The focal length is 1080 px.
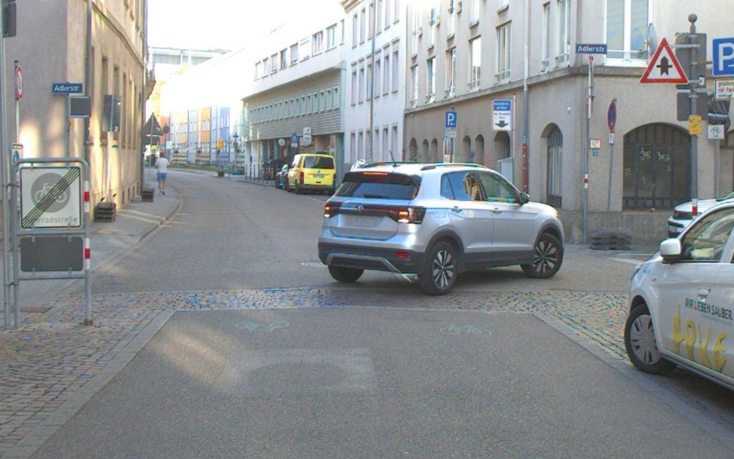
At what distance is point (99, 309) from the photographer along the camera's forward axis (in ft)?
40.1

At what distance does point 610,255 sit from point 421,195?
8017mm

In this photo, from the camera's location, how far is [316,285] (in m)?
13.9

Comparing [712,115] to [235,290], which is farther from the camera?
[712,115]

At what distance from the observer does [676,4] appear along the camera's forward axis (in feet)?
76.2

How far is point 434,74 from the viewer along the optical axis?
3985 cm

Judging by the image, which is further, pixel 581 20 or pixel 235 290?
pixel 581 20

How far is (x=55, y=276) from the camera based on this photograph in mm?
15291

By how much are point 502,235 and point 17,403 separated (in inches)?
325

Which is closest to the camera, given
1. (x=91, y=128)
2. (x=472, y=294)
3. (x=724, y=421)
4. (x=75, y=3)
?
(x=724, y=421)

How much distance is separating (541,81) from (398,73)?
70.8 ft

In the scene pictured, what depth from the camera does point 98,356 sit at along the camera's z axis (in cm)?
907

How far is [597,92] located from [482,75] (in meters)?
10.0

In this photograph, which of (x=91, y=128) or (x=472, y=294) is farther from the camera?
(x=91, y=128)

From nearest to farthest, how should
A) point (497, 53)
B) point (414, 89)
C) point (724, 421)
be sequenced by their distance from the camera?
point (724, 421) < point (497, 53) < point (414, 89)

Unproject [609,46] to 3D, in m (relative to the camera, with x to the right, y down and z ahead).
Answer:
(5.28, -3.80, 23.24)

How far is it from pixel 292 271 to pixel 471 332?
5530mm

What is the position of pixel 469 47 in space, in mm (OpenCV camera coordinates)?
(3195, -5420, 33520)

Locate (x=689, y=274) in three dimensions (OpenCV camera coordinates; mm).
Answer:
(2411, 321, 8029)

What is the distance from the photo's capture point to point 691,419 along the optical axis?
7028mm

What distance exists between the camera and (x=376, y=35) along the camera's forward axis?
5170 cm

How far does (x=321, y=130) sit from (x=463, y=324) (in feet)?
179

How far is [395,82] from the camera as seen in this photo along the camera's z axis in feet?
155
